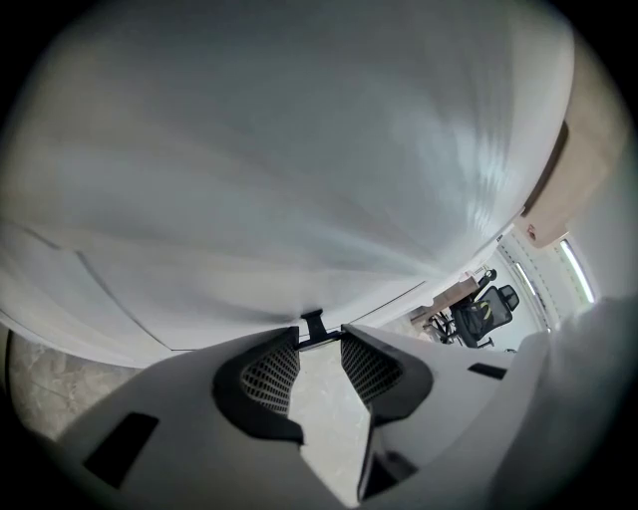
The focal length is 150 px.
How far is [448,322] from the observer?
6.013 feet

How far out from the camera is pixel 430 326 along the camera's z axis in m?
1.499

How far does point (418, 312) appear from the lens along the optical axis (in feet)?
4.475

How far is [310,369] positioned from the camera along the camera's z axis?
0.569 m

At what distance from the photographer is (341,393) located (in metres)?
0.555

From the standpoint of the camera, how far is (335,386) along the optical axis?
1.856ft

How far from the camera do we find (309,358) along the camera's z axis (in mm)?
602

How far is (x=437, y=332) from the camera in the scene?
4.934 ft

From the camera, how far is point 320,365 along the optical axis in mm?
607
